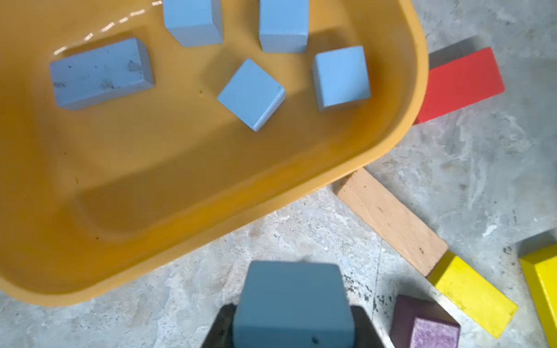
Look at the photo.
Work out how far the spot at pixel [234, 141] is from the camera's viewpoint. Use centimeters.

The depth is 21.3 centimeters.

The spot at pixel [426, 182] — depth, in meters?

The spot at pixel [426, 182] sits about 0.213 meters away.

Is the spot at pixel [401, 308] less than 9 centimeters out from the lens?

No

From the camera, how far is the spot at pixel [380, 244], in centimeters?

21.6 centimeters or so.

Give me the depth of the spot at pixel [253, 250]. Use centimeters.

About 22.0 centimeters from the camera.

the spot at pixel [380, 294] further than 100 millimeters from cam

Yes

